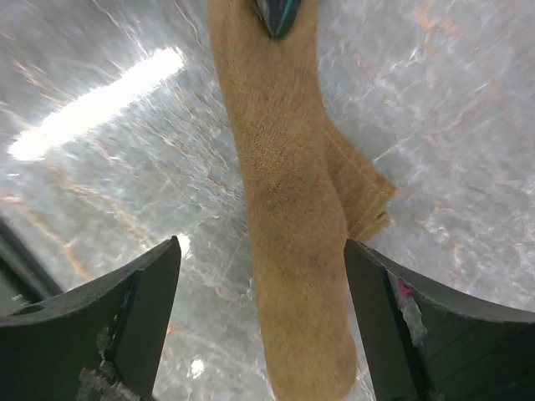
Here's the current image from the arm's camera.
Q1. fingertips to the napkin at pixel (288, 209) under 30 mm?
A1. No.

